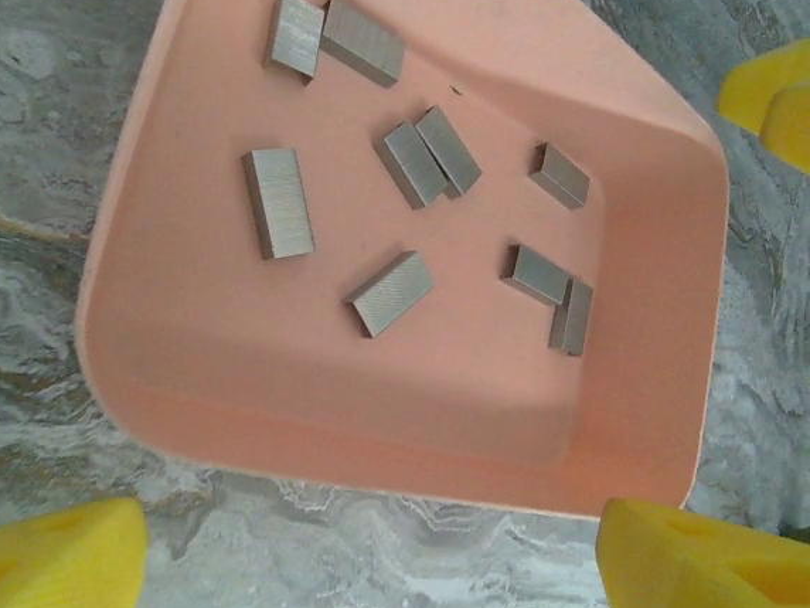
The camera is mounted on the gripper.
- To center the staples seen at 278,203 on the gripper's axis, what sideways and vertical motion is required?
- 24 millimeters to the left, then 38 millimeters up.
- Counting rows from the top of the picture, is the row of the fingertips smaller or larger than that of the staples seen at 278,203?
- Larger.
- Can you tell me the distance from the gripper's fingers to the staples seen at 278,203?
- Roughly 84 millimeters.
